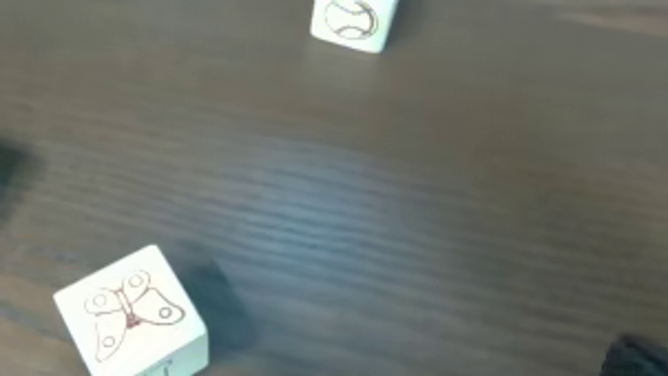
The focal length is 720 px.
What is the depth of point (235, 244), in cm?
22.8
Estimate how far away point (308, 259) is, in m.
0.225
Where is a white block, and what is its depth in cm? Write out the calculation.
Pixel: (129, 315)
Endpoints: (82, 357), (190, 303)
Size in pixels = √((190 - 82)² + (357 - 303)²) = 121 px
True size ≈ 3.0 cm
Depth = focal length · true size / size in pixels = 720 · 3.0 / 121 = 17.9 cm
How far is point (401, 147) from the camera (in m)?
0.251
